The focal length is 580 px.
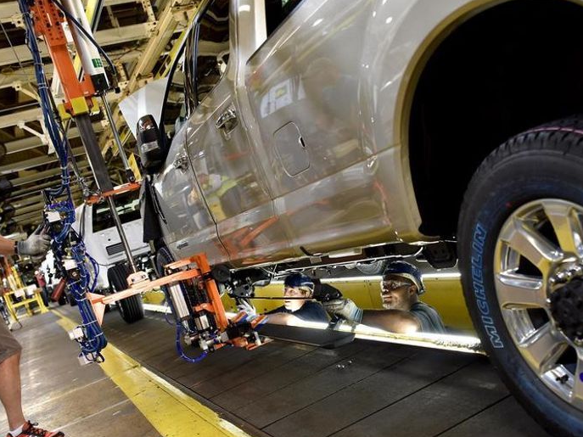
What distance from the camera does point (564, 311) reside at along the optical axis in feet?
4.48

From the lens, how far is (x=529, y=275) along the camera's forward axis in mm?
1520

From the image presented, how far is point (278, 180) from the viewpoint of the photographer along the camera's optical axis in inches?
95.6

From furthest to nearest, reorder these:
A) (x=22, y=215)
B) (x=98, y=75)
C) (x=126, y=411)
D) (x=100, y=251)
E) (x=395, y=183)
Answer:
1. (x=22, y=215)
2. (x=100, y=251)
3. (x=98, y=75)
4. (x=126, y=411)
5. (x=395, y=183)

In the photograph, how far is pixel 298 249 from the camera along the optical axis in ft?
8.28

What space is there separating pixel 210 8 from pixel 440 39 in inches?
73.0

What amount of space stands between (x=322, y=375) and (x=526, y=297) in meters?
1.81

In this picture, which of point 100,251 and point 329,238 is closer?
point 329,238

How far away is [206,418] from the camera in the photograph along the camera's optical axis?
2.89 meters

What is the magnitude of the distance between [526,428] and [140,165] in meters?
3.71

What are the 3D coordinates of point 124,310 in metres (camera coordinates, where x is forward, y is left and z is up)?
(7.79, 2.22, -1.22)

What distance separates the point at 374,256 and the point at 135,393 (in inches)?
91.7

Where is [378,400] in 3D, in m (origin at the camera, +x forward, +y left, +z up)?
(2.50, -0.38, -0.79)

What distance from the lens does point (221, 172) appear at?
9.87 ft

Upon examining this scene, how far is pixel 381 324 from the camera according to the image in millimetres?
2614

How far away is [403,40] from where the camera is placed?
1539 millimetres

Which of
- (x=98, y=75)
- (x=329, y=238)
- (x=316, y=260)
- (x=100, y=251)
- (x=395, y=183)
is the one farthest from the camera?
(x=100, y=251)

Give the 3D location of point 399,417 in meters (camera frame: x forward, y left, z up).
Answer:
(2.25, -0.42, -0.78)

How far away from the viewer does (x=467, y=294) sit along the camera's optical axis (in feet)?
5.45

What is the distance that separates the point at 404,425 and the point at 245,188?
1.29 m

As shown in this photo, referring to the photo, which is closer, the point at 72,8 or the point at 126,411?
the point at 126,411

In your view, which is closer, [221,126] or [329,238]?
[329,238]

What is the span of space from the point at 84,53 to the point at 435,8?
3.82m
